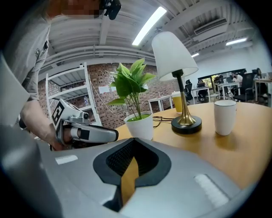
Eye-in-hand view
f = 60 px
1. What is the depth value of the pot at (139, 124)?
0.6ft
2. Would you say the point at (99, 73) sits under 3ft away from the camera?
no
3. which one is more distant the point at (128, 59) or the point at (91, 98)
the point at (128, 59)
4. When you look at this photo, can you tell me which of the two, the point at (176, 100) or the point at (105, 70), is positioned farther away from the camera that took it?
the point at (105, 70)
